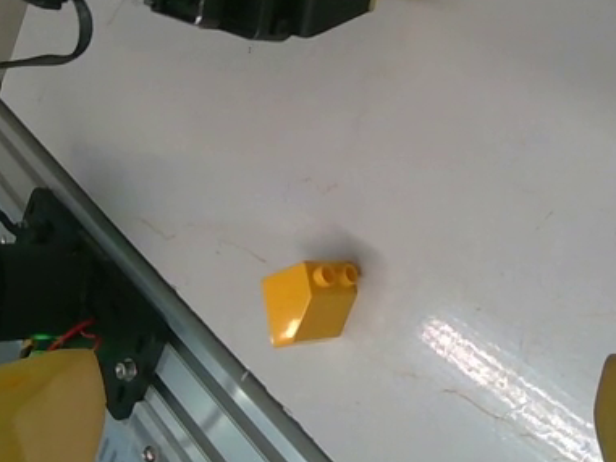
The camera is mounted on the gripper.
Along the camera's viewing axis, the yellow lego is 27 centimetres out.
The width of the yellow lego is 4 centimetres.
